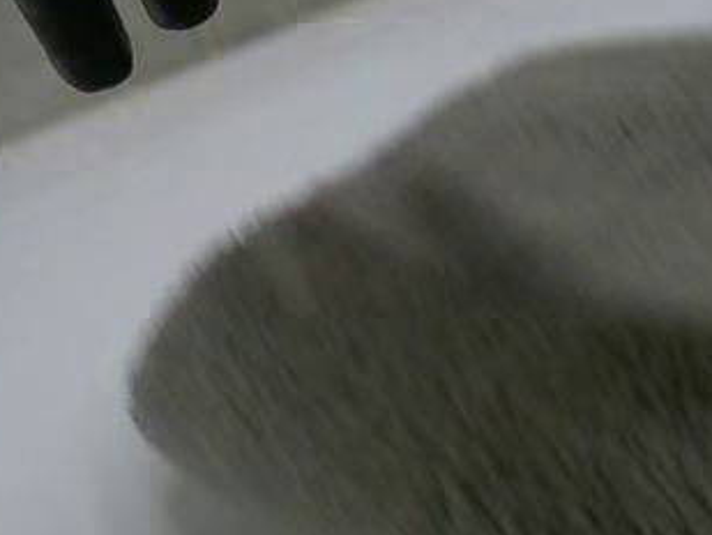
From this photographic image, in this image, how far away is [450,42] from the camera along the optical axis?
0.517 meters

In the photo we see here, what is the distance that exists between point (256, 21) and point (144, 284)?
1.307ft

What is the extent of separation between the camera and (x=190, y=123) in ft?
1.799

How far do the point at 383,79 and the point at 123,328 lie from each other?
0.739 ft

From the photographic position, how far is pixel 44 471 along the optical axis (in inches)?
10.78

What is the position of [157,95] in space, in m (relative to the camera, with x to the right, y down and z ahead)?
(-0.136, -0.119, 0.645)

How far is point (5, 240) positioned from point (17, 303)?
0.298 ft

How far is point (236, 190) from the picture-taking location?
418 mm

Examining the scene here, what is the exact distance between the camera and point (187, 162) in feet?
1.567

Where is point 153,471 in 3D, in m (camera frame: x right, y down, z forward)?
(-0.057, 0.058, 0.261)

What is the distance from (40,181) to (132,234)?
160 millimetres

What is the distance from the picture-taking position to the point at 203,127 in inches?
20.76

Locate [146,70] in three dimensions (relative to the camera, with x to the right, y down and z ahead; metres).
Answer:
(-0.153, -0.145, 0.688)

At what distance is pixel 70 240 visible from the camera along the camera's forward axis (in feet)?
1.418

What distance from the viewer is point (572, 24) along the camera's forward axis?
18.60 inches

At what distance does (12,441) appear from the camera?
29.2 cm
